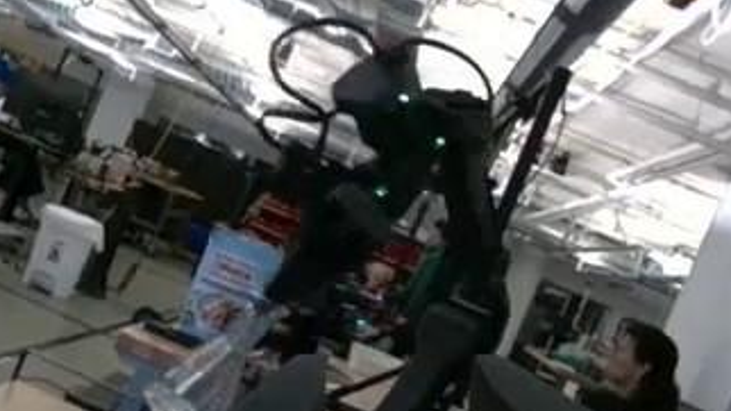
the point at column 91, row 332-the point at column 466, row 287 closer to camera = the point at column 466, row 287
the point at column 430, row 164-the point at column 602, row 119 closer to camera = the point at column 430, row 164
the point at column 128, row 262 observed depth = 5.36 metres
